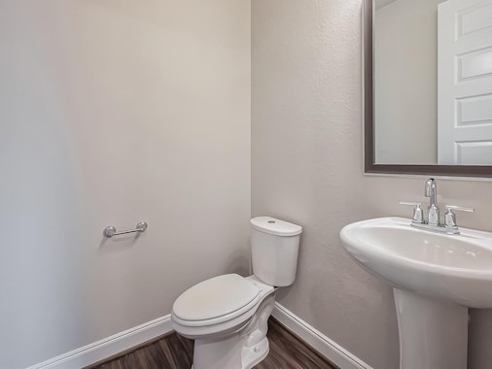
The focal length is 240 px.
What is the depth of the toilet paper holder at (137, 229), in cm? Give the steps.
Endpoints: (102, 233), (147, 226)
Actual size ≈ 24.9 cm
Size in pixels = √((147 - 102)² + (233 - 226)²) = 46 px
Depth = focal length · actual size / size in pixels = 240 · 24.9 / 46 = 129.9 cm
